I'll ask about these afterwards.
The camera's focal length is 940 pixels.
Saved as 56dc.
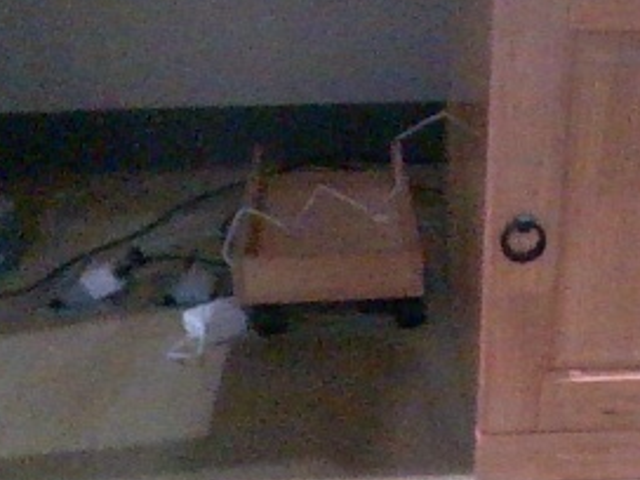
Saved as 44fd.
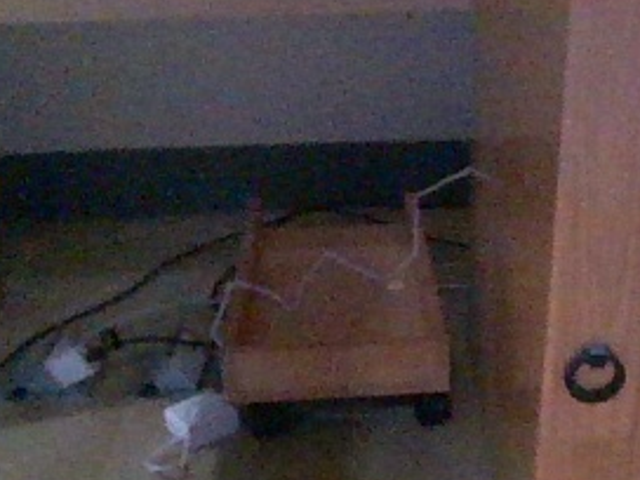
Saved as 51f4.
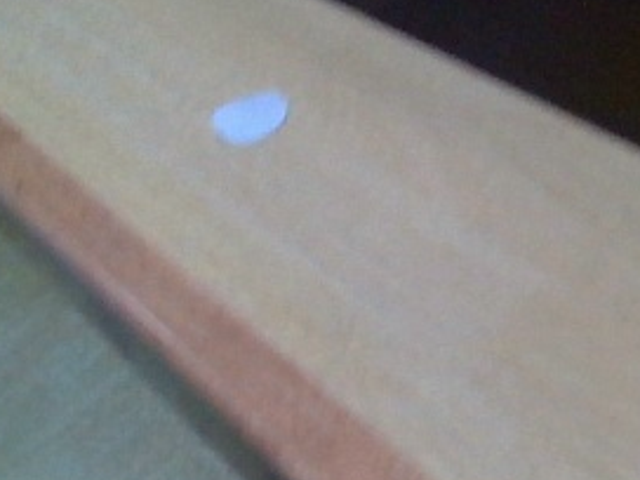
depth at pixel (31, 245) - 27.7 centimeters
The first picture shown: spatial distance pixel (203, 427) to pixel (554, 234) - 47.3 centimeters
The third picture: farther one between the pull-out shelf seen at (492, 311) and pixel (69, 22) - Pixel (69, 22)
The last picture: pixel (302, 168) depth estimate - 29.1 centimeters
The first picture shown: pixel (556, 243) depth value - 85.3 centimeters
